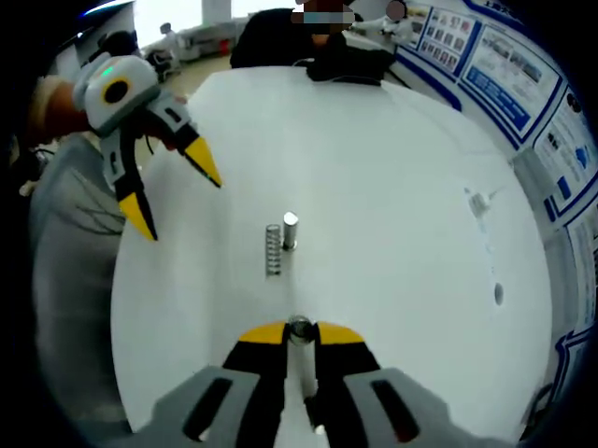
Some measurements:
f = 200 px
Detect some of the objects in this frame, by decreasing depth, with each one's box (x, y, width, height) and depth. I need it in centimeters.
metal spring: [265, 225, 16, 51]; 20.7 cm
silver metal cylinder: [282, 212, 17, 39]; 15.4 cm

